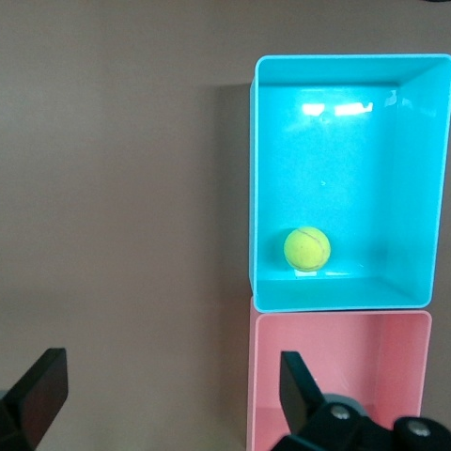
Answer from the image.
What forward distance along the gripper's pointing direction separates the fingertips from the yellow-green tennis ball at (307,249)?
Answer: ~34.4 cm
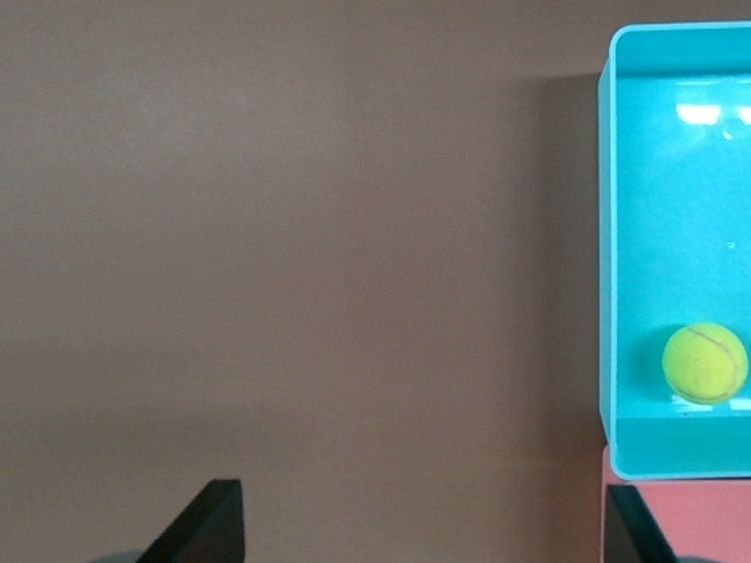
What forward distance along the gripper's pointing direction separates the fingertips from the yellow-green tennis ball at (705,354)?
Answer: ~31.3 cm
